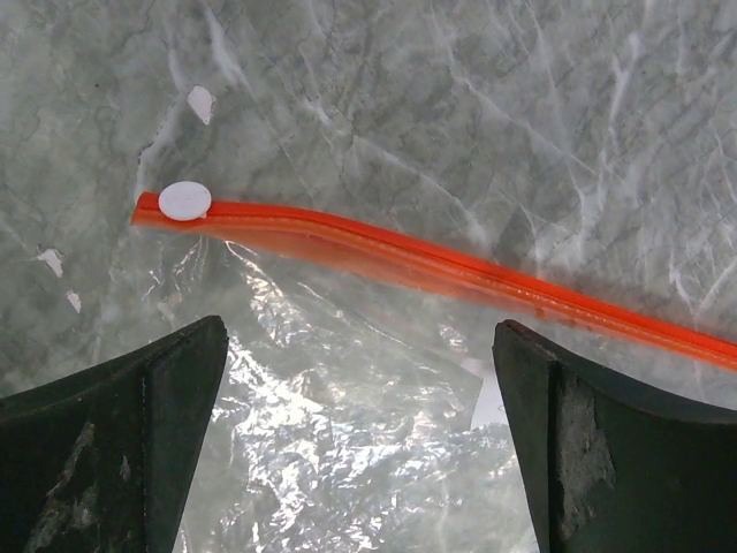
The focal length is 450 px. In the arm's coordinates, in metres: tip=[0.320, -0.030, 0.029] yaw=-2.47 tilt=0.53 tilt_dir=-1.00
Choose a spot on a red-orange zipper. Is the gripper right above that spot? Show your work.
Red-orange zipper: pixel (438, 269)
Where the gripper would land: (365, 295)
Offset right in the image ≈ 0.027 m
Offset up in the image ≈ 0.011 m
Image right, in the arm's axes = (cos(yaw), sin(yaw)) = (cos(-2.47), sin(-2.47)) = (-0.783, -0.622)
Image up, in the arm's axes = (-sin(yaw), cos(yaw)) = (0.622, -0.783)
Move = offset right * image right + offset up * image up = 0.027 * (-0.783, -0.622) + 0.011 * (0.622, -0.783) = (-0.014, -0.025) m
Target = tip + move = (0.320, -0.030) + (-0.014, -0.025) = (0.306, -0.055) m
Length of the move = sqrt((-0.014)^2 + (-0.025)^2) = 0.029 m
Lined up (within 0.02 m)? 0.029 >= 0.02, so no
